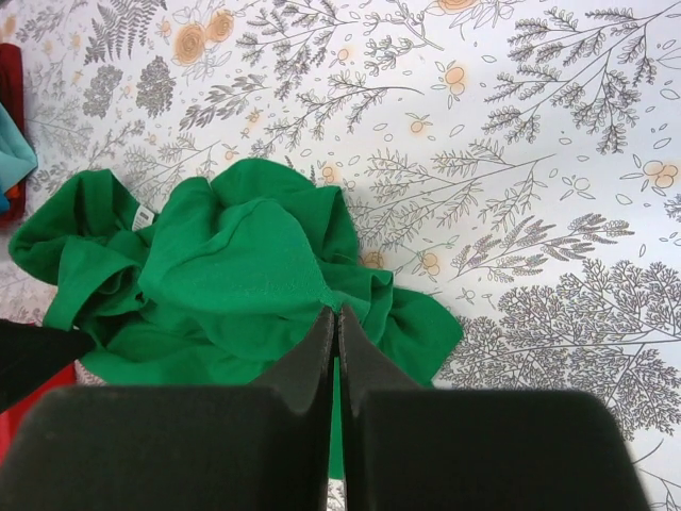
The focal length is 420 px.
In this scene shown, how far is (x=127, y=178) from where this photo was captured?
447 mm

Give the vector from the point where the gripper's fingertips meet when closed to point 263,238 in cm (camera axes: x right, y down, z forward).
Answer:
(-4.8, -3.3, 11.9)

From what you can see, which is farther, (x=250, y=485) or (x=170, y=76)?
(x=170, y=76)

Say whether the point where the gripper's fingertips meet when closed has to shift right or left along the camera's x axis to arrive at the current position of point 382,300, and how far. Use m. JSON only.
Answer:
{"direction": "right", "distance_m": 0.029}

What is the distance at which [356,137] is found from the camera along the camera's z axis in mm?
324

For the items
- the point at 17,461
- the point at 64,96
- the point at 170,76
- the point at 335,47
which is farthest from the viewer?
the point at 64,96

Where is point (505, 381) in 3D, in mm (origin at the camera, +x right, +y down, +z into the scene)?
(109, 80, 274)

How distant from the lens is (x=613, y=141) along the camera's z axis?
0.25 metres

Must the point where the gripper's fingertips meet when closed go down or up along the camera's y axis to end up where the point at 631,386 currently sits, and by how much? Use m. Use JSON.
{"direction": "down", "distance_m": 0.055}

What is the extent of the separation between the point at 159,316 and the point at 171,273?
0.294 ft

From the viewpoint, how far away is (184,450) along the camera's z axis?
0.101 ft

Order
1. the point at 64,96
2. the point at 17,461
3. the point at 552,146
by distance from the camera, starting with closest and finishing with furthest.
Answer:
the point at 17,461, the point at 552,146, the point at 64,96

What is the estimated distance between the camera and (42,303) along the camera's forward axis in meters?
0.52

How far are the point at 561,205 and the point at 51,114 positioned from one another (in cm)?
57.8

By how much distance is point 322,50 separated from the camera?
0.34m

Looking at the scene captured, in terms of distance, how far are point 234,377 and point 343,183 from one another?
180mm

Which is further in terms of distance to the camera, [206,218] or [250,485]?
[206,218]

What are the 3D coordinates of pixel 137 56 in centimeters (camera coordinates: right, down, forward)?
(-21.7, -21.7, 44.2)

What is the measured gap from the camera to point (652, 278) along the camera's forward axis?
23.8cm

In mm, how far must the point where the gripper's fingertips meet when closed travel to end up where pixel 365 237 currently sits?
176

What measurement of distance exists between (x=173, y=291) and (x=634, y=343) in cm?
29.0

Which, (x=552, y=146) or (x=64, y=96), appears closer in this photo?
(x=552, y=146)

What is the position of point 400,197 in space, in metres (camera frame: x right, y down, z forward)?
(0.044, -0.046, 0.308)

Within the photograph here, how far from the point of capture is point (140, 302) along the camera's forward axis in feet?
1.14

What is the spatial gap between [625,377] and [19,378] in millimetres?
401

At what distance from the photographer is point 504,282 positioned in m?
0.28

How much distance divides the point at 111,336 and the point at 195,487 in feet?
1.30
